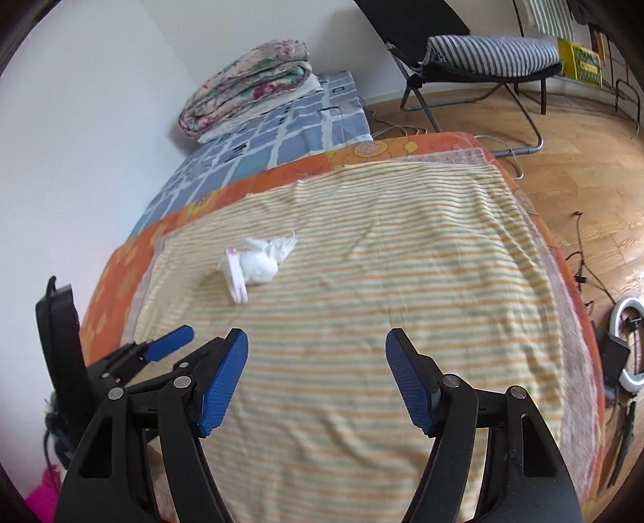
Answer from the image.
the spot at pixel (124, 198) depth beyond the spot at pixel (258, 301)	55 centimeters.
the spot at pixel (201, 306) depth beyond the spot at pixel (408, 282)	8 centimeters.
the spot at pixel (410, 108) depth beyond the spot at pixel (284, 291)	84 centimeters.
